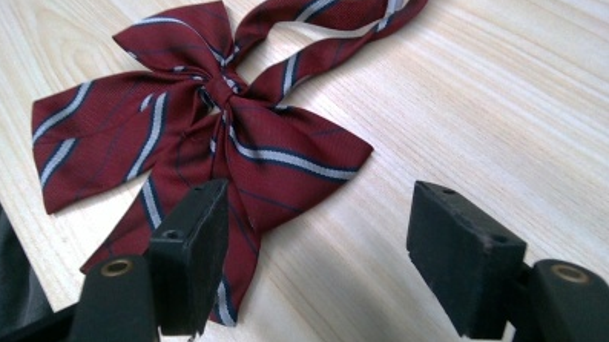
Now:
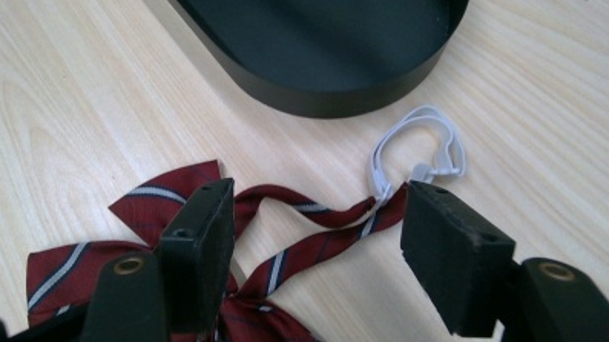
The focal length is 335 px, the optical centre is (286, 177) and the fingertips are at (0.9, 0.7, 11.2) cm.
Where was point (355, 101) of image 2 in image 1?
out of view
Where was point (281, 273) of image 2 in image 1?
[294, 76]
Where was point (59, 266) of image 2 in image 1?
[65, 104]
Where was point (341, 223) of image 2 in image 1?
[354, 20]
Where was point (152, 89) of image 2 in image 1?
out of view
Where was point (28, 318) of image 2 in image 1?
[33, 152]
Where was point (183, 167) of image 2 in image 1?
[184, 7]
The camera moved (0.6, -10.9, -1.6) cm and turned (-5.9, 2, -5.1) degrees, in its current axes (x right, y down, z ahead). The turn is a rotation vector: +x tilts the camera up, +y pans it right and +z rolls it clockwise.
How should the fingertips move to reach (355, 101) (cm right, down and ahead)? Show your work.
In image 1: out of view, so can't triangulate
Depth by eye ≈ 17.7 cm
Right of the camera = (x - centre x) * depth / focal length = (355 - 286) * 17.7 / 335 = 3.6 cm
Down from the camera = (y - centre y) * depth / focal length = (101 - 177) * 17.7 / 335 = -4.0 cm
From the fingertips = (right, down, depth) - fingertips = (3.6, -4.0, 17.7) - (0.9, 0.7, 11.2) = (2.7, -4.7, 6.5) cm
Between the fingers? no
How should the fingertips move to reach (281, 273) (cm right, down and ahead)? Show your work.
In image 1: (294, 76)
Lens distortion: small
Without the rotation = (294, 76) rotated by (5.9, -2, 5.1) degrees = (293, 38)
Disparity in y = 38 - 273 = -235 px
Pixels from centre = 38 - 177 = -139 px
Depth = (focal length * move down - pixels from centre * move ahead) / disparity = (335 * (-10.9) - (-139) * (-1.6)) / (-235) = (-3651.5 - 222.4) / (-235) = -3873.9 / (-235) = 16.5 cm
Right of the camera = (x - centre x) * depth / focal length = (281 - 286) * 16.5 / 335 = -0.2 cm
Down from the camera = (y - centre y) * depth / focal length = (273 - 177) * 16.5 / 335 = 4.7 cm
From the fingertips = (right, down, depth) - fingertips = (-0.2, 4.7, 16.5) - (0.9, 0.7, 11.2) = (-1.1, 4.0, 5.3) cm
Between the fingers? no
